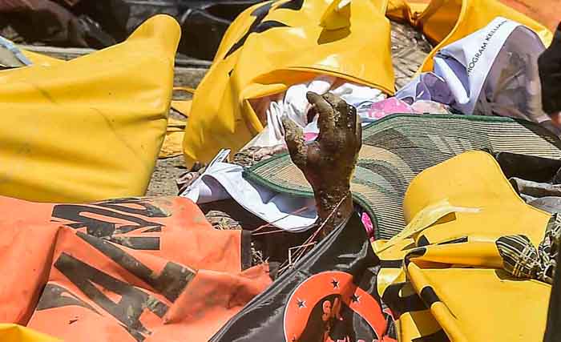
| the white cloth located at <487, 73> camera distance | 1.97 meters. |
